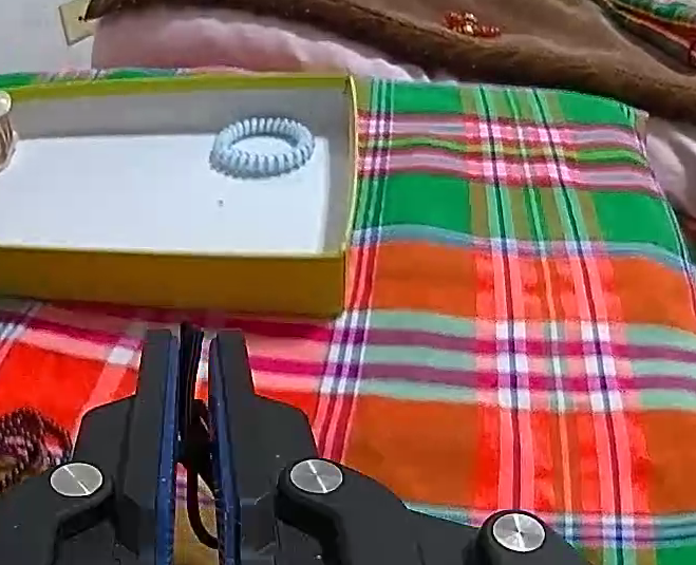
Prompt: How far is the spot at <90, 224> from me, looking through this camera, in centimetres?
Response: 30.4

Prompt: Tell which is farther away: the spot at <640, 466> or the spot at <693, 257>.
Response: spot at <693, 257>

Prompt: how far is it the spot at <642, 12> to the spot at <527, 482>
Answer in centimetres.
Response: 55.0

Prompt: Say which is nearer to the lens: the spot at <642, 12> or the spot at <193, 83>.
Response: spot at <193, 83>

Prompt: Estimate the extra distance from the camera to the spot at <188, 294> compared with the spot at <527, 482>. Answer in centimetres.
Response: 5.2

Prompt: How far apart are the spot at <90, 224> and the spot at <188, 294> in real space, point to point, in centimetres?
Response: 8.6

